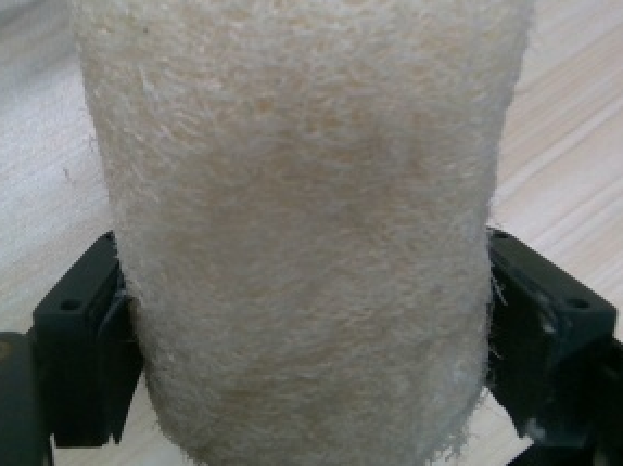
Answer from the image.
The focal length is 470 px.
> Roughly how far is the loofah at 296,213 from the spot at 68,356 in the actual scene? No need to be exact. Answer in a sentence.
distance from the loofah at 296,213 to the spot at 68,356 is roughly 0.04 metres
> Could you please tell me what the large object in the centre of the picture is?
A loofah
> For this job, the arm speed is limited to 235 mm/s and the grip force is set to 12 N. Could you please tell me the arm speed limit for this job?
The arm speed limit for this job is 235 mm/s.
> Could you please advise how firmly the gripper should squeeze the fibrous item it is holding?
Gently, to avoid crushing it
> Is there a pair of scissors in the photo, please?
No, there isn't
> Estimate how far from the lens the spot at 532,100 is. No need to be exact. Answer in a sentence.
The photo places the spot at 532,100 at a depth of 0.16 metres.
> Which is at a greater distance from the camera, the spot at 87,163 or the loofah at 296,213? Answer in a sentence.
Measured from the camera, the farther of the spot at 87,163 and the loofah at 296,213 is the spot at 87,163.
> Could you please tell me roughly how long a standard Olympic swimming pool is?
A standard Olympic swimming pool is 50 metres long.
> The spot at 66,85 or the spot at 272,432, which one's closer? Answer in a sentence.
Checking the spot at 272,432 against the spot at 66,85, the one with less depth is the spot at 272,432.
